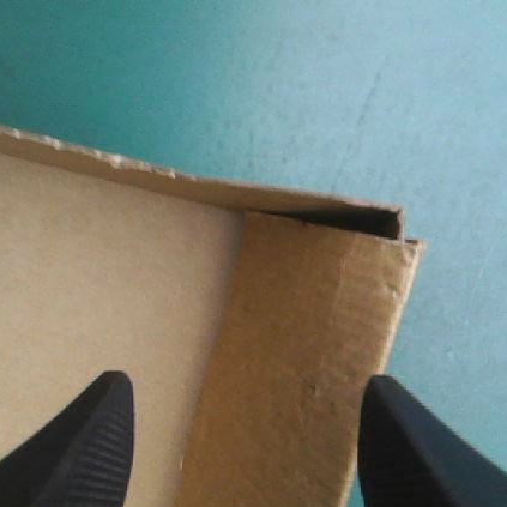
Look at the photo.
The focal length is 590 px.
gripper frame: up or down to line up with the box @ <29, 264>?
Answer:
down
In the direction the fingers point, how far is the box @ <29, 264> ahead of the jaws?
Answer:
about 14.7 centimeters
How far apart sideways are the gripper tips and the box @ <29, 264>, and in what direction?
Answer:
9.7 centimeters to the left
